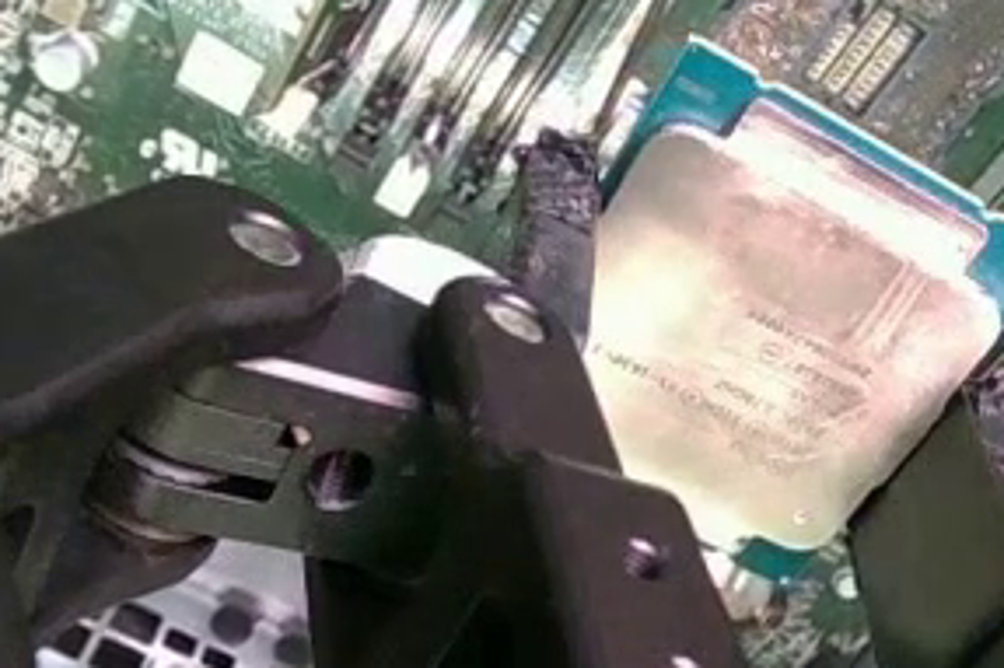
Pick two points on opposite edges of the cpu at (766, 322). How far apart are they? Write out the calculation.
Real size ~ 4.2 cm
Edges: (596, 218), (931, 422)
Size in pixels = sqrt((931 - 596)**2 + (422 - 218)**2) = 392 px
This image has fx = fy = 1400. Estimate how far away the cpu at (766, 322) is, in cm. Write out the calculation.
Depth = focal length * real size / size in pixels = 1400 * 4.2 / 392 = 15.0 cm
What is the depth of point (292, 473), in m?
0.103
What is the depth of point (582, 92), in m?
0.252
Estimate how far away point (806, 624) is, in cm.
32.6
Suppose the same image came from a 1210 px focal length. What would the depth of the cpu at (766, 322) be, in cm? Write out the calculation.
Depth = focal length * real size / size in pixels = 1210 * 4.2 / 392 = 13.0 cm
